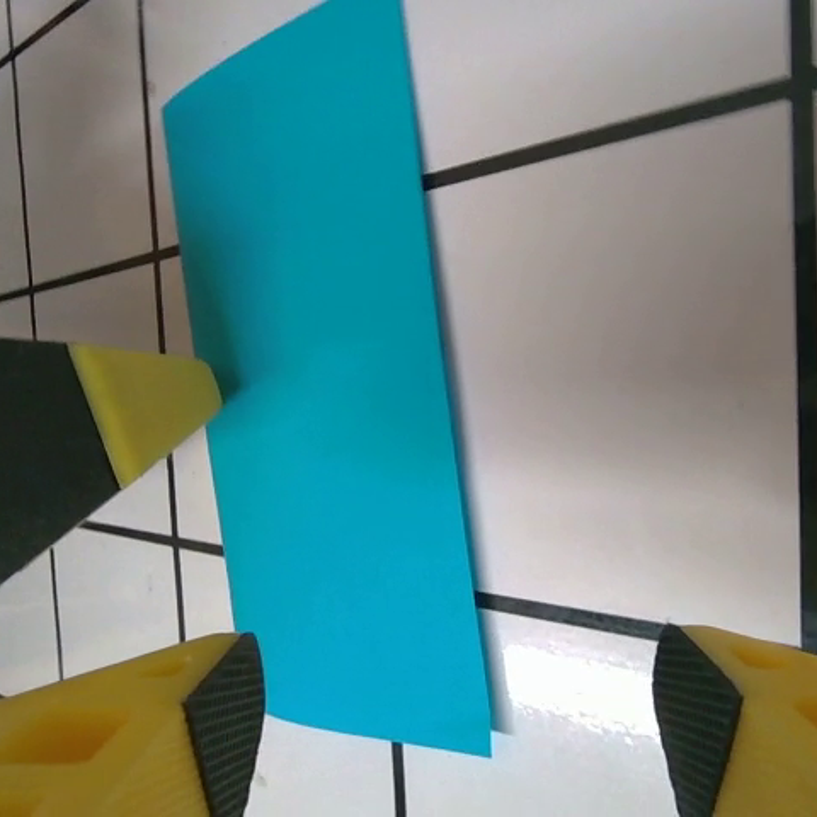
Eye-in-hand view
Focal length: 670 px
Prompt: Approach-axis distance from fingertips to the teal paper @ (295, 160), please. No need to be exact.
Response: 13cm in the pointing direction.

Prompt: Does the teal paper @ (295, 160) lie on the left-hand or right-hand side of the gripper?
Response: That's left.

